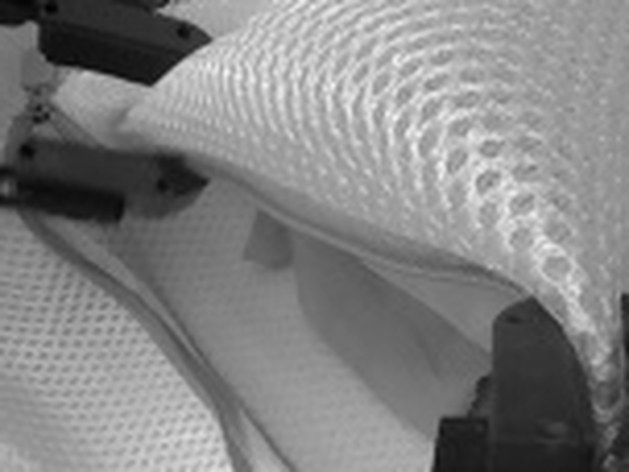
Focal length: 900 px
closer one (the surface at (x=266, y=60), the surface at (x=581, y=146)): the surface at (x=581, y=146)
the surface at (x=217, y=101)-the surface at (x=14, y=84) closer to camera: the surface at (x=217, y=101)
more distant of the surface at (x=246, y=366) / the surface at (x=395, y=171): the surface at (x=246, y=366)
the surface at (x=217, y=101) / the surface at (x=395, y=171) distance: 5.9 centimetres
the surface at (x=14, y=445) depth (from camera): 29.5 centimetres
